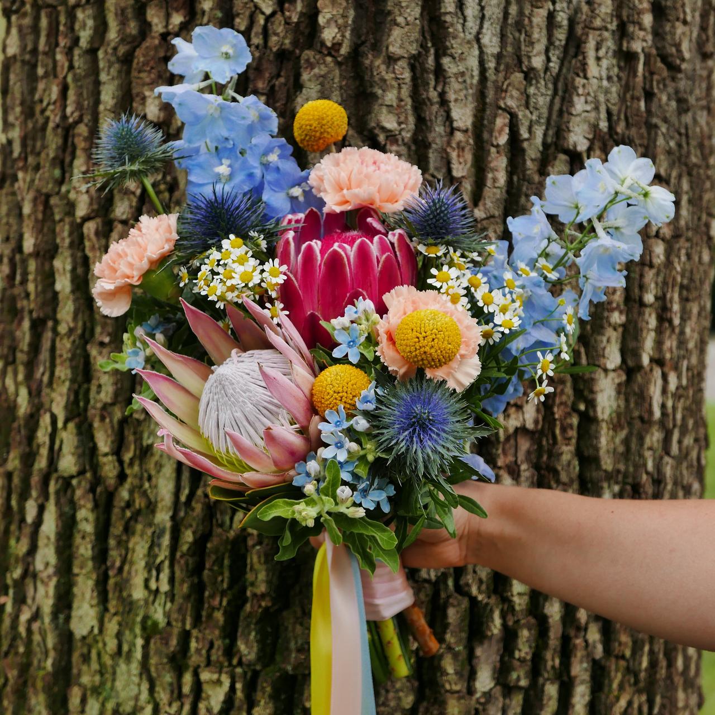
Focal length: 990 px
What distance is there between the red protea flower @ [339, 267] and the light blue delphinium floret @ [219, 52]? 6.7 in
How much distance separates the camera from the peach carnation @ [364, 181]? 22.4 in
Tell me the distance from the viewpoint to the red protea flower @ [339, 267]. 21.5 in
For this photo, is the blue eryngium thistle @ [421, 427] or the light blue delphinium floret @ [219, 52] closer to the camera? The blue eryngium thistle
Could you estimate how far the surface at [245, 389] is from the camera? 20.9 in
quick q: the surface at [456, 382] under 10 in from the cam? True or false? False
checking depth order, the surface at [233, 146] or the surface at [204, 610] nearer the camera? The surface at [233, 146]
Let me check the distance from the blue eryngium thistle @ [421, 427] to the surface at [245, 389]. 3.8 in
